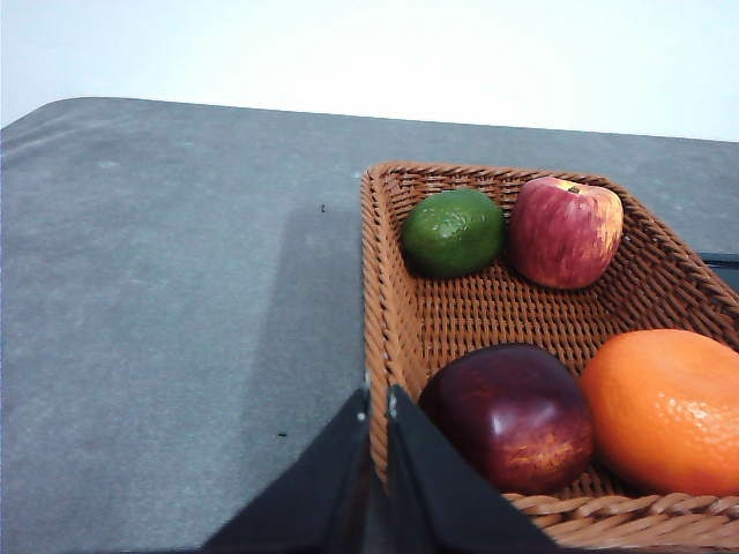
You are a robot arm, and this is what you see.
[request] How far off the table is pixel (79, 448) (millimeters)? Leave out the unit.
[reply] 0
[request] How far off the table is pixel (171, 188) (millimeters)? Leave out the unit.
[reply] 0
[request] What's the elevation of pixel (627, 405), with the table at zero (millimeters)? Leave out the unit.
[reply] 60
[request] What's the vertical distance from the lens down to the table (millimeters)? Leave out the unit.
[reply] 210
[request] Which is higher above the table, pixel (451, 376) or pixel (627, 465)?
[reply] pixel (451, 376)
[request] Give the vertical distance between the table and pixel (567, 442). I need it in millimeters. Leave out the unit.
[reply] 59
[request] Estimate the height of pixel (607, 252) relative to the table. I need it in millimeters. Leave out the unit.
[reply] 51
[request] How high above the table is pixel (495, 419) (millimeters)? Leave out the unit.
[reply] 65
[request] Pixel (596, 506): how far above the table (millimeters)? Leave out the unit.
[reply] 69
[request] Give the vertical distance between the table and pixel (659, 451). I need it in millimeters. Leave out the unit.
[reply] 53
